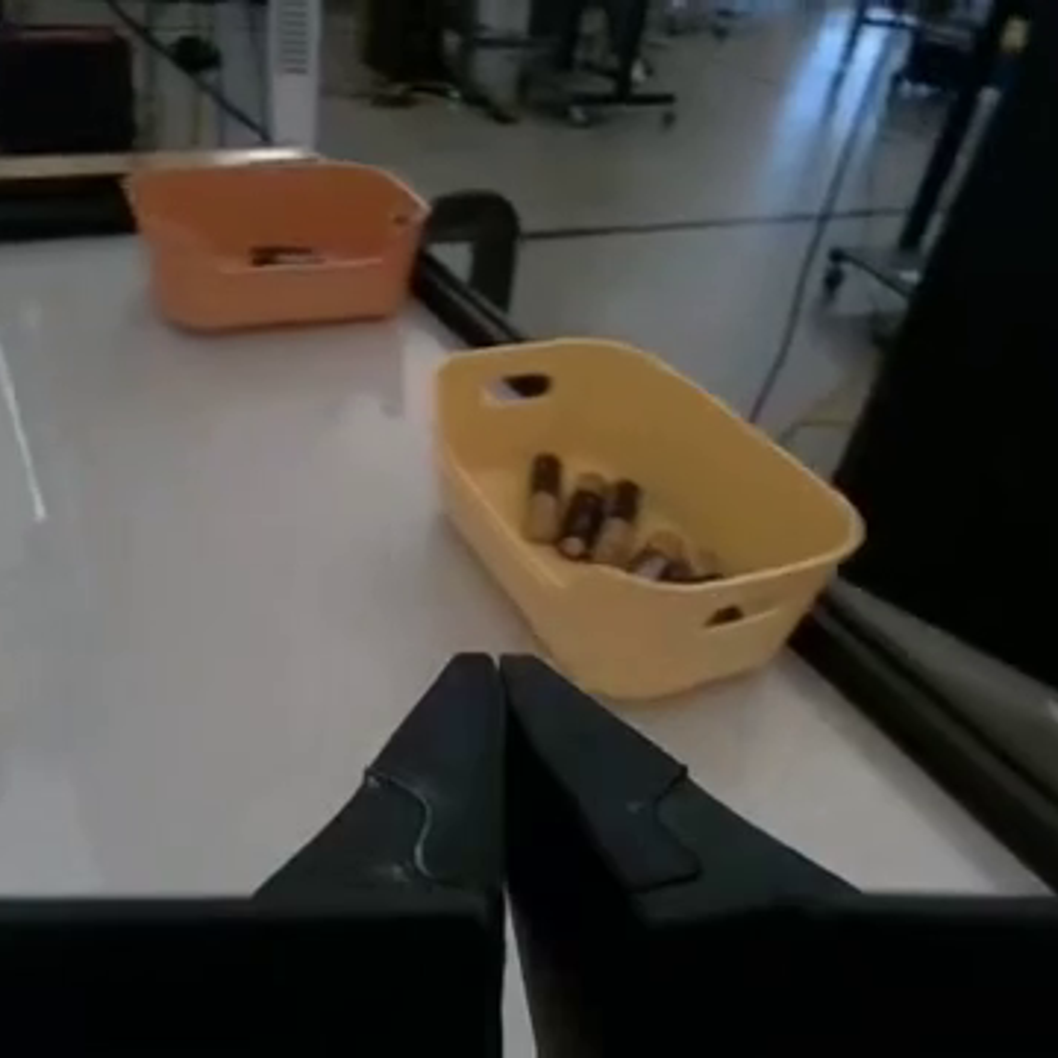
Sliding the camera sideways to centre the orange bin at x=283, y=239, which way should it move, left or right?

Left.

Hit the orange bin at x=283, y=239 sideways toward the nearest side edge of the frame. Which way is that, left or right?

Left.

